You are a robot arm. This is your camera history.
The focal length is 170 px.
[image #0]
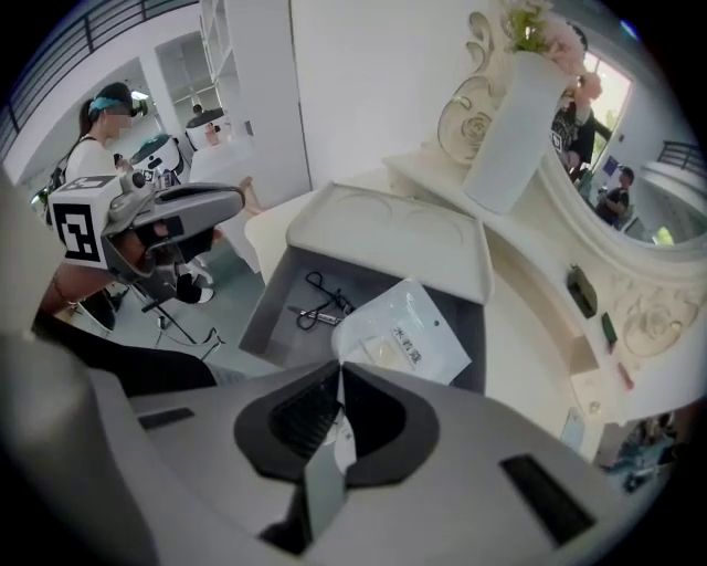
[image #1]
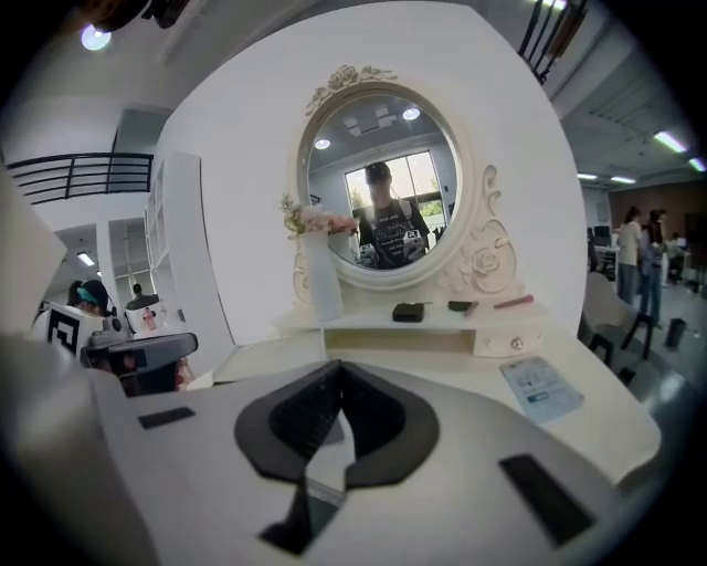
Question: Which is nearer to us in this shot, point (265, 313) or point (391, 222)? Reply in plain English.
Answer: I'd say point (391, 222).

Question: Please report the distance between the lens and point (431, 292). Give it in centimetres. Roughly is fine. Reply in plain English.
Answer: It's roughly 41 cm from the lens.

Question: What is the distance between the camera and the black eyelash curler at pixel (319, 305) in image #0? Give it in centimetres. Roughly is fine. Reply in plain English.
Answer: It's about 21 cm away.

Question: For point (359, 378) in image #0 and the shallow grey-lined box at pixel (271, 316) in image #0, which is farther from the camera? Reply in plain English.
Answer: The shallow grey-lined box at pixel (271, 316) in image #0 is farther.

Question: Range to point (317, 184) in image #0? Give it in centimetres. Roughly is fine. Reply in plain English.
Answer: Estimated at 85 cm.

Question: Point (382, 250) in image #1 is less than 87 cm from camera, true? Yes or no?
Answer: yes

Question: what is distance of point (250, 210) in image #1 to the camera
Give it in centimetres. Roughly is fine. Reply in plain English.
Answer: Around 61 cm.

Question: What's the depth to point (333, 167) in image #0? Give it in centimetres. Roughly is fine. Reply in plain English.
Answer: Somewhere near 65 cm.

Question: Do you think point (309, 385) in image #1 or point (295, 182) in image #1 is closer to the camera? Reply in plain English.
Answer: Point (309, 385) in image #1 is closer to the camera.

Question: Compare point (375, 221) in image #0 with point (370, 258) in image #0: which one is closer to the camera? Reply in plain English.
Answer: Point (370, 258) in image #0 sits closer.

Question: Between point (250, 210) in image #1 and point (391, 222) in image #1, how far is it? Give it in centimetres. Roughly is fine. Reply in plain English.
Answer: Approximately 57 cm.

